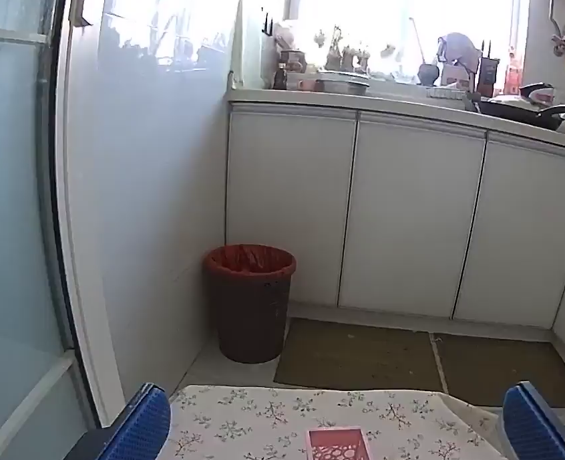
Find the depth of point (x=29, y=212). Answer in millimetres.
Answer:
about 381 millimetres
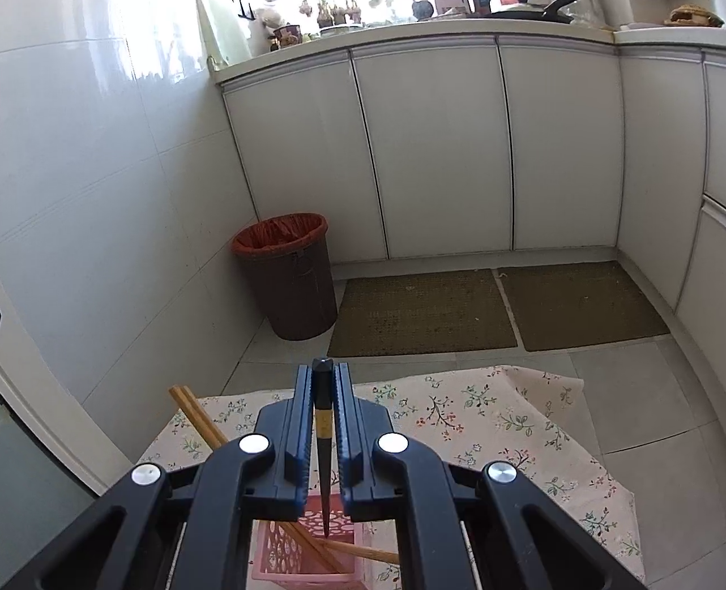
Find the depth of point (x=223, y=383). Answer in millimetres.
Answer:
about 846 millimetres
